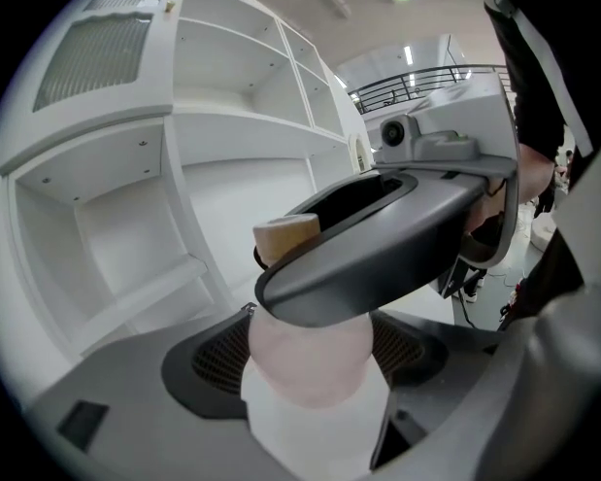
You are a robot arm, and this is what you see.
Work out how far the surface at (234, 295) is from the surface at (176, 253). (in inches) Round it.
10 inches

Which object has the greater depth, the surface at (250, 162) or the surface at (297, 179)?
the surface at (297, 179)

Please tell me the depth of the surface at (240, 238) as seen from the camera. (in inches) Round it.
21 inches

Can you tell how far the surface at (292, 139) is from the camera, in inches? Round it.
18 inches

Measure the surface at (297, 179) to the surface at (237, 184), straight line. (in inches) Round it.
14 inches

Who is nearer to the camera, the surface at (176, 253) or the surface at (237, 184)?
the surface at (176, 253)

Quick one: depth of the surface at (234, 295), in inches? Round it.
20 inches

